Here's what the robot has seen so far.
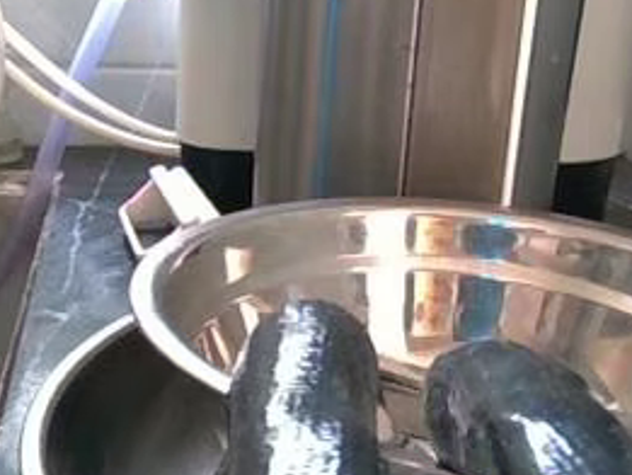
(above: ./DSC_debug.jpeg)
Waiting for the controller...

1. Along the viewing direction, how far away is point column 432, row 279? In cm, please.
26.6
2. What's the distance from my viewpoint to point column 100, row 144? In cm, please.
50.0
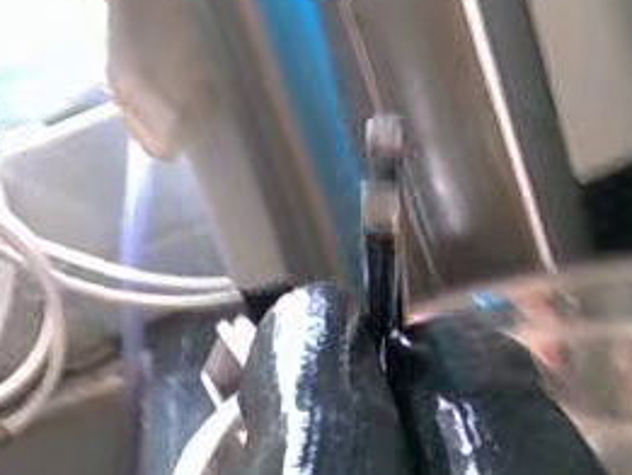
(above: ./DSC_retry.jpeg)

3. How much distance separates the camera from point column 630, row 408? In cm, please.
22.9
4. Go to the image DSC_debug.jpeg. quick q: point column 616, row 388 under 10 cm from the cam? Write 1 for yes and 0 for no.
0
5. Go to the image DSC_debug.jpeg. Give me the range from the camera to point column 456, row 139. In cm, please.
32.9
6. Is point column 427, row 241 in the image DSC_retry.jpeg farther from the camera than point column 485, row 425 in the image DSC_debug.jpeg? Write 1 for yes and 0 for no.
1
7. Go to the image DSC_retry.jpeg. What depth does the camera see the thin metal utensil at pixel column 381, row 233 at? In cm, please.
9.9
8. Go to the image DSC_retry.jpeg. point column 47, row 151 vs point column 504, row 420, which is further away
point column 47, row 151
